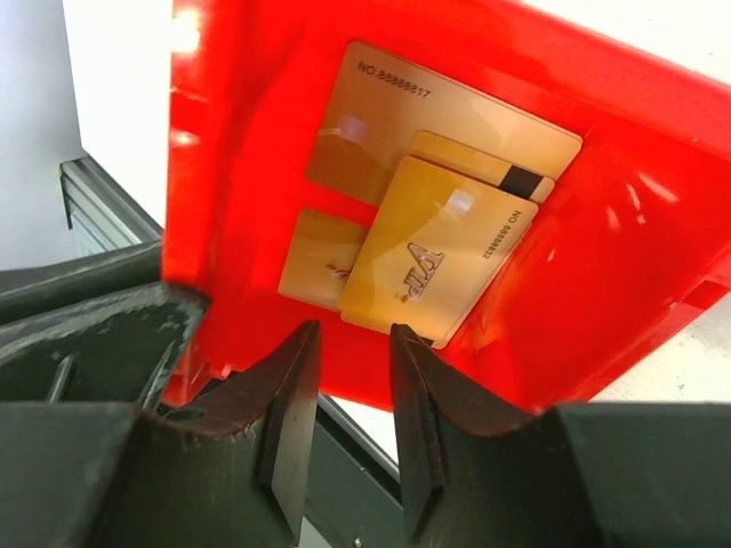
<question>Panning which way, right or left, would be a mistake if you want the red plastic bin at (623, 257) centred in the shot?</question>
<answer>left</answer>
<question>To group a napkin with the red plastic bin at (623, 257), which side of the photo, left or right, should it be placed on?</question>
<answer>right</answer>
